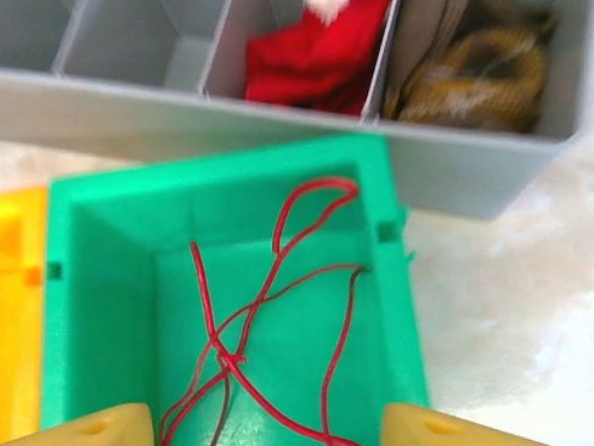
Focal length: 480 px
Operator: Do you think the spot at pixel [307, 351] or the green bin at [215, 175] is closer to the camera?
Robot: The green bin at [215, 175]
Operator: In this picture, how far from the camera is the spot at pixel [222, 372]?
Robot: 21.4 cm
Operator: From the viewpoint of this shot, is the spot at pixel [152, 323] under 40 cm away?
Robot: Yes
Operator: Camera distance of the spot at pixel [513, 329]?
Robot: 21.0 cm
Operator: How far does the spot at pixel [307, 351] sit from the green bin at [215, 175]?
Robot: 9.7 cm
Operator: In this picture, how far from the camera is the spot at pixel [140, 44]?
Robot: 23.2 cm
